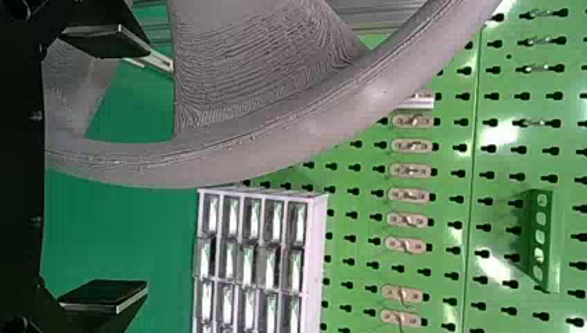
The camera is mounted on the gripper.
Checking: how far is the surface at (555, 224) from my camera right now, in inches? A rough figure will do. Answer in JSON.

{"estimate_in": 18}

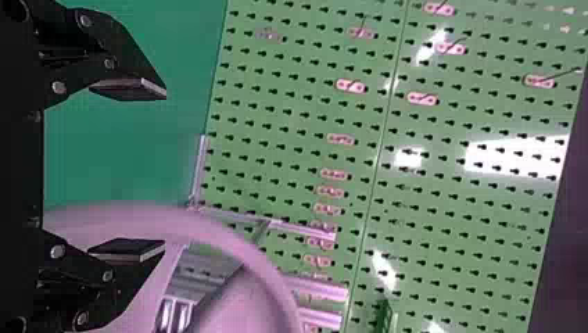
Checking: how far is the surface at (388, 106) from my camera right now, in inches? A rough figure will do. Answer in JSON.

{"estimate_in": 33}

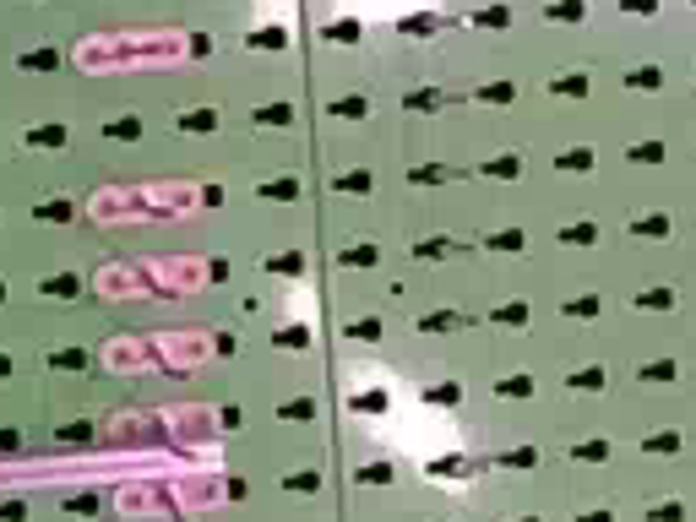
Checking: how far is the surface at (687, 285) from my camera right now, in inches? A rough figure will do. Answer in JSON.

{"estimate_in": 35}

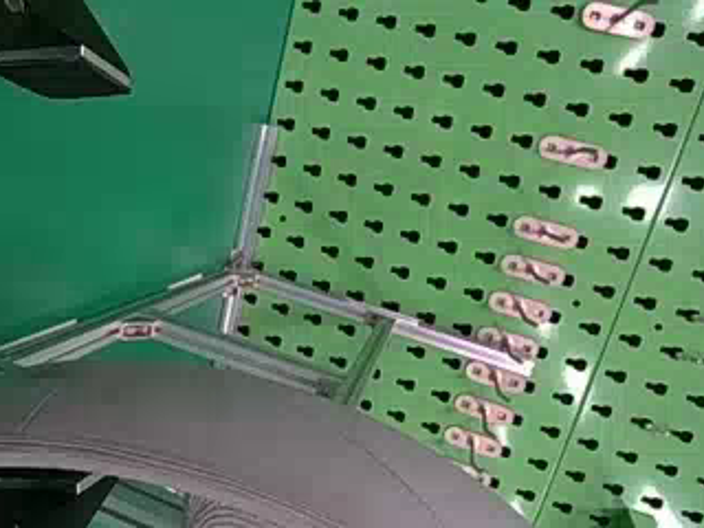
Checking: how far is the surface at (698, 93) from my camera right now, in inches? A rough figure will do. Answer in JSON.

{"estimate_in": 21}

